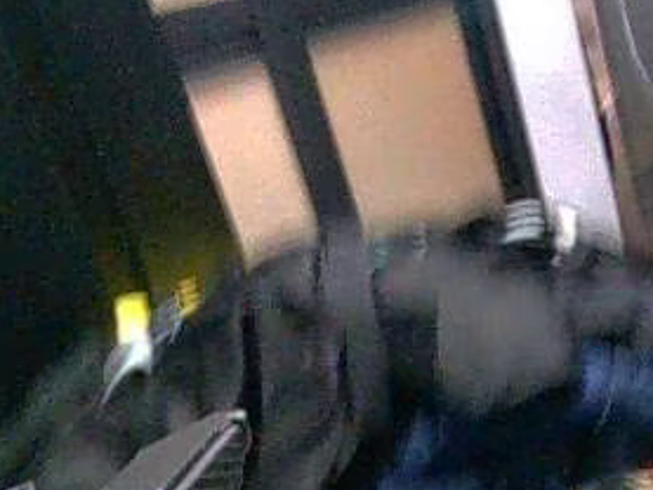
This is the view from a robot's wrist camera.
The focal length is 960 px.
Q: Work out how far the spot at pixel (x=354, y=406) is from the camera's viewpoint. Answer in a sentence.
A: The camera sees the spot at pixel (x=354, y=406) at a depth of 338 mm.
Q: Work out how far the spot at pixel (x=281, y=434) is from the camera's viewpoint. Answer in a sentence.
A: The camera sees the spot at pixel (x=281, y=434) at a depth of 333 mm.
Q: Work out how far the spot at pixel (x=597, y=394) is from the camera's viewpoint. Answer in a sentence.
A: The camera sees the spot at pixel (x=597, y=394) at a depth of 347 mm.
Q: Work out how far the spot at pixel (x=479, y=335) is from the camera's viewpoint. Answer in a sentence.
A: The camera sees the spot at pixel (x=479, y=335) at a depth of 340 mm.
